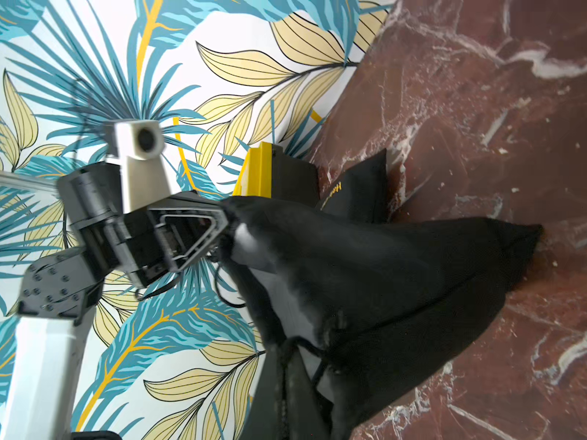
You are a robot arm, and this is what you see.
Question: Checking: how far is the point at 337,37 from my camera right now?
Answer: about 52.9 cm

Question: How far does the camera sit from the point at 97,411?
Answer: about 60.4 cm

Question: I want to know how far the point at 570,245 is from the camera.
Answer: about 20.4 cm

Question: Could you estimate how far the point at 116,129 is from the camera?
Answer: about 20.9 cm

